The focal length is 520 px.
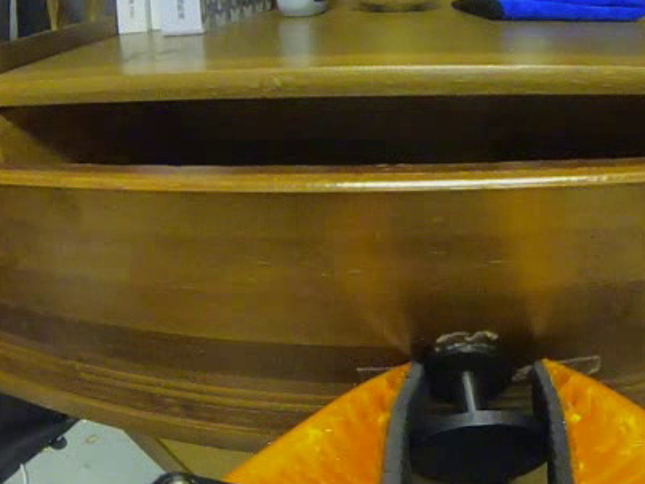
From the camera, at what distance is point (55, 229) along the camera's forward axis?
128mm

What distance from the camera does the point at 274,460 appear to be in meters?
0.097

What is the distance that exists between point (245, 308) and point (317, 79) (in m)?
0.166

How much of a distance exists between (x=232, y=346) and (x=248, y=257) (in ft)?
0.119

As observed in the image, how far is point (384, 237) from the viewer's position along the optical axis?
0.367 ft

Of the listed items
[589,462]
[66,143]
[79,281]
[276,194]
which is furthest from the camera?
[66,143]

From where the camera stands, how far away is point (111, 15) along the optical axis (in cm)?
39.7

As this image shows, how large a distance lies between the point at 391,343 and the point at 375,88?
0.539ft

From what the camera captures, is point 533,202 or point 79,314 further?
point 79,314

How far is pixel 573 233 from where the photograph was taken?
10.5cm

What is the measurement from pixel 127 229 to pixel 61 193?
0.021 meters

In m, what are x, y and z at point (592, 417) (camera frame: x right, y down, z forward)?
(0.055, 0.047, 0.099)

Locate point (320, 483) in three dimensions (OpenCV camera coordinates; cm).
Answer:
(-0.4, 5.2, 8.9)

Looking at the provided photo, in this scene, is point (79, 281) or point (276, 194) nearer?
point (276, 194)

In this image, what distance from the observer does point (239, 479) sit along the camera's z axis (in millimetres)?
91

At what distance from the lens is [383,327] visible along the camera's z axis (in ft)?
0.422

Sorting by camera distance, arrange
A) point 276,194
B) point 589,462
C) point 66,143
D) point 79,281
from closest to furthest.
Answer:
1. point 589,462
2. point 276,194
3. point 79,281
4. point 66,143

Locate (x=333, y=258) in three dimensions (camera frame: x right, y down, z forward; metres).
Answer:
(0.002, 0.004, 0.117)

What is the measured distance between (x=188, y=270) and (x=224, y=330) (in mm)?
23

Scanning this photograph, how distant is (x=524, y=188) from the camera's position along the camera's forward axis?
0.100 m

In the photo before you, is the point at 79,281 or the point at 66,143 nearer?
the point at 79,281

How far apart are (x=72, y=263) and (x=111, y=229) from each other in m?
0.023

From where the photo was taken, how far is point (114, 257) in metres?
0.129
